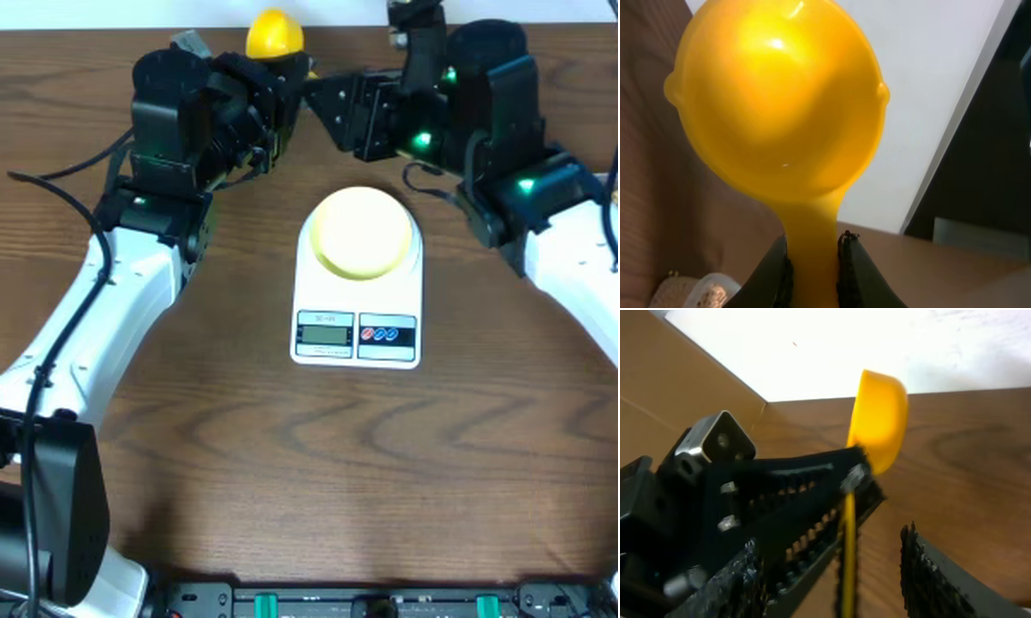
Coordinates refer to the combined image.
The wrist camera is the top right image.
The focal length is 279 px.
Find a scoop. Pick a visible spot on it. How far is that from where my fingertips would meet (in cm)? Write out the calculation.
Where the fingertips would meet: at (816, 252), depth ≈ 9.5 cm
Scoop: at (777, 104), depth ≈ 10.0 cm
Ahead = object depth - fingertip depth = 10.0 - 9.5 = 0.5 cm
Right of the fingertips ≈ -1.4 cm
Down from the fingertips ≈ -5.2 cm
Distance = √(ahead² + right² + down²) = √(0.5² + (-1.4)² + (-5.2)²) = 5.4 cm
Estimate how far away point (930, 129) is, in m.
0.447
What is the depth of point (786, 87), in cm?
10.1
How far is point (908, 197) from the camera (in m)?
0.683
